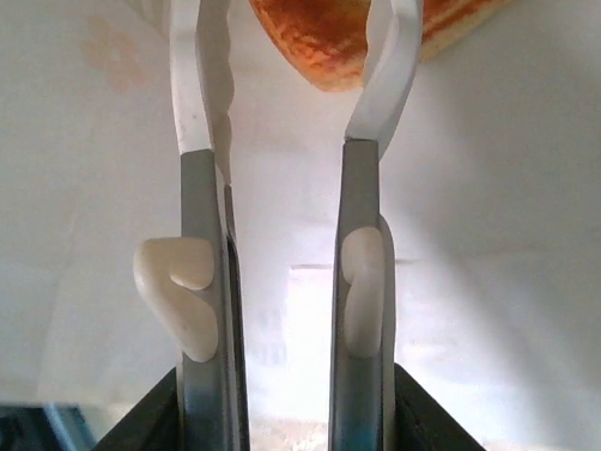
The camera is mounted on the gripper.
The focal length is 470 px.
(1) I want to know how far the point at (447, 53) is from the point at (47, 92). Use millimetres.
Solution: Approx. 239 mm.
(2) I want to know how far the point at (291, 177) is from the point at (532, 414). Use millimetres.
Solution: Approx. 131 mm.
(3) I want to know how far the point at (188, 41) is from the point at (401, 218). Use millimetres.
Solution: Approx. 120 mm.
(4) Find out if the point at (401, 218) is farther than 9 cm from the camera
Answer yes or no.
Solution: Yes.
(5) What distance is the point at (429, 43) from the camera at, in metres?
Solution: Approx. 0.176 m.
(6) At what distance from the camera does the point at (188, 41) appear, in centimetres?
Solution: Approx. 9.1 cm.
